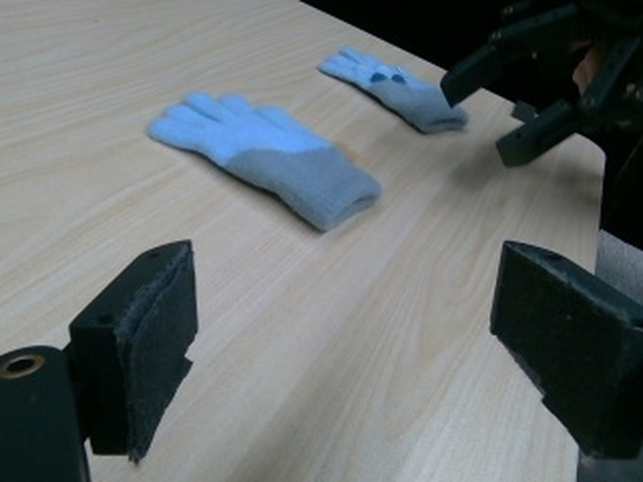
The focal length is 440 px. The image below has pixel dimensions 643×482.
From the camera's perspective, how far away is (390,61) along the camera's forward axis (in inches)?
17.30

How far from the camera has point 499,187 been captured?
1.027 feet

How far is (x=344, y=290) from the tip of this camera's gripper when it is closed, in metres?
0.09

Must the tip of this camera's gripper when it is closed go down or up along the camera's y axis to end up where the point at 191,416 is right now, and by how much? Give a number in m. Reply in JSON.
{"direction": "down", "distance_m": 0.051}

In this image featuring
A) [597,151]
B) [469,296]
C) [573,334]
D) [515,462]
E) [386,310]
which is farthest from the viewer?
[597,151]

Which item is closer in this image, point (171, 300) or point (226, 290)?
point (171, 300)

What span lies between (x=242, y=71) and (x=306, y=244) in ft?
0.60

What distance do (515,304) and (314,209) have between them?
134 millimetres

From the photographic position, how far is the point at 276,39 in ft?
1.30

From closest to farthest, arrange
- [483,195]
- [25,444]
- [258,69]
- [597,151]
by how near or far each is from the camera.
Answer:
1. [25,444]
2. [483,195]
3. [258,69]
4. [597,151]

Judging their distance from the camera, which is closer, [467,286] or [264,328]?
[264,328]

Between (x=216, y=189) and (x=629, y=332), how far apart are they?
0.641ft

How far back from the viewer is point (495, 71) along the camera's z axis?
0.945ft

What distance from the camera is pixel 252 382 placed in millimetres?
158

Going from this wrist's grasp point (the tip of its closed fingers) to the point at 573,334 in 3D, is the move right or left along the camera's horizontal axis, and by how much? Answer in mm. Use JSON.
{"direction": "right", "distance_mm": 39}

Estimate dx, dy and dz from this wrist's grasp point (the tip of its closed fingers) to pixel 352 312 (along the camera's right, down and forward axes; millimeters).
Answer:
(8, 24, 81)

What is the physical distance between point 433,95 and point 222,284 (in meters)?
0.26

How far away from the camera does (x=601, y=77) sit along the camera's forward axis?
232 millimetres

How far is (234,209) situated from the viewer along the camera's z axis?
0.22 metres

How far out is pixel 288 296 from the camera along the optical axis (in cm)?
19.2

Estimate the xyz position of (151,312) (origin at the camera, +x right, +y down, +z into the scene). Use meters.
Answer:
(-0.029, 0.012, 0.072)

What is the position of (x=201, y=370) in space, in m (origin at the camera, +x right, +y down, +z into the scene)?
(-0.043, 0.047, 0.156)

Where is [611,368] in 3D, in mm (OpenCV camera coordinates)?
(46, 20, 70)

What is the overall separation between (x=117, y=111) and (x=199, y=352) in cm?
16.9

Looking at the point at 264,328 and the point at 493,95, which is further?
the point at 493,95

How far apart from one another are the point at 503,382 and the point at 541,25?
0.694 ft

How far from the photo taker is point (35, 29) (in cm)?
29.6
